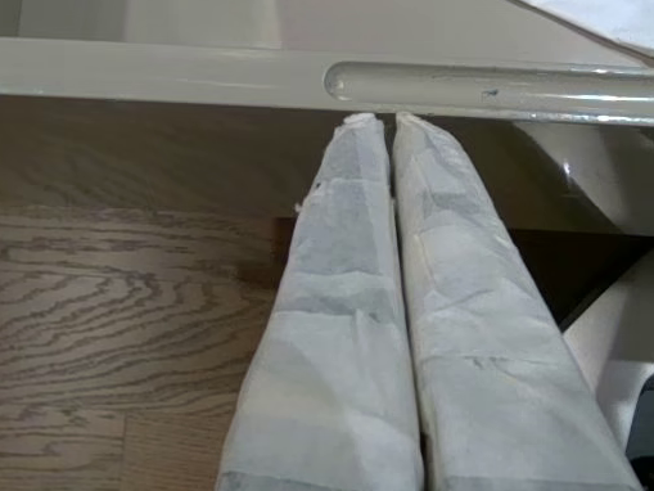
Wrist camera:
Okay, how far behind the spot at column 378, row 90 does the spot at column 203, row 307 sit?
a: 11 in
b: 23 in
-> b
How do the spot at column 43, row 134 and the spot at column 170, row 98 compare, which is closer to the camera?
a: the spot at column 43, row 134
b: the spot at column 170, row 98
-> b
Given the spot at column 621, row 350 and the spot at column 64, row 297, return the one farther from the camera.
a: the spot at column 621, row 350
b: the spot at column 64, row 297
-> b
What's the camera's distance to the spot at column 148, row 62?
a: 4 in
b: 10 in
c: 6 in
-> b
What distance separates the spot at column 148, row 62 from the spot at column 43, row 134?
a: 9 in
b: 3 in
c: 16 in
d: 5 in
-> b
